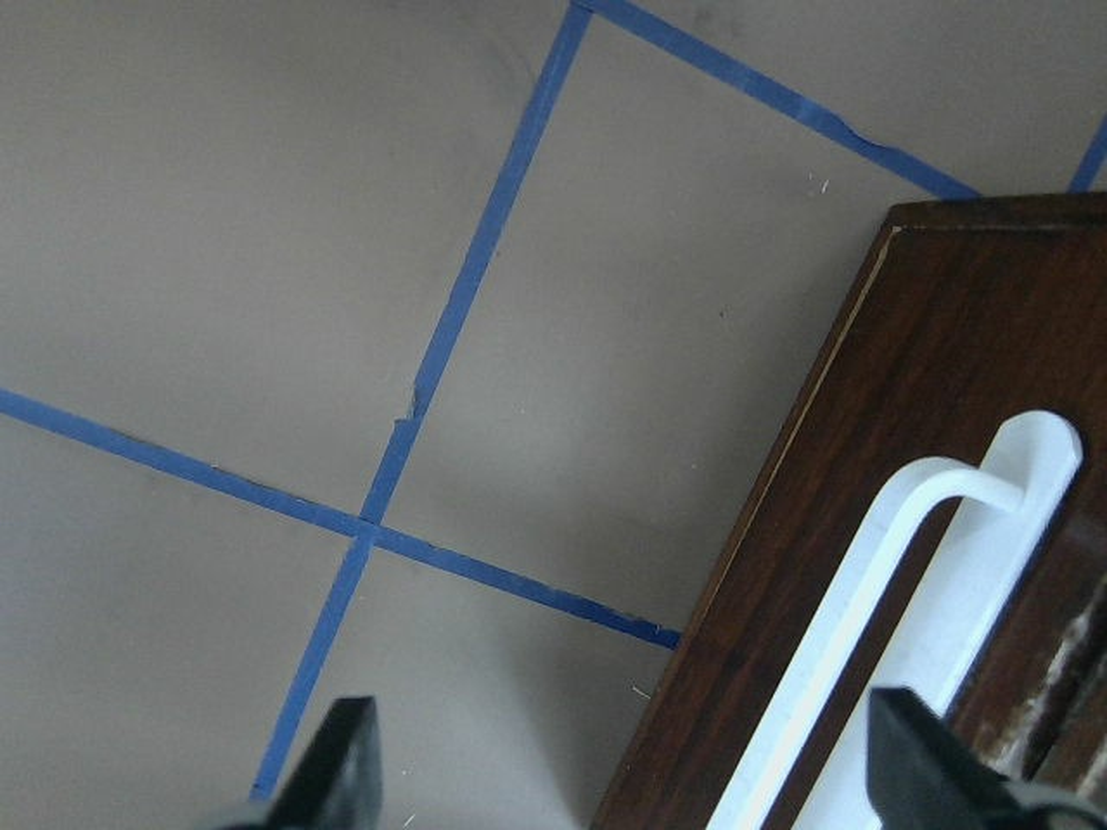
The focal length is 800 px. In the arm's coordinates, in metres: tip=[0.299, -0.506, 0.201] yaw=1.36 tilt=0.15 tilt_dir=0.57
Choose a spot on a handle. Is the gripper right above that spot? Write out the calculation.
Handle: pixel (948, 611)
Going straight down, the gripper lands at: (536, 456)
Gap right in the picture ≈ 0.099 m
Gap up in the picture ≈ -0.008 m
Picture right, in the arm's axes = (cos(yaw), sin(yaw)) = (cos(1.36), sin(1.36)) = (0.209, 0.978)
Picture up, in the arm's axes = (-sin(yaw), cos(yaw)) = (-0.978, 0.209)
Move = gap right × picture right + gap up × picture up = 0.099 × (0.209, 0.978) + (-0.008) × (-0.978, 0.209) = (0.029, 0.095) m
Goal = tip + move = (0.299, -0.506) + (0.029, 0.095) = (0.328, -0.411) m
Length of the move = √(0.029² + 0.095²) = 0.099 m
Lined up (within 0.02 m)? 0.099 ≥ 0.02, so no
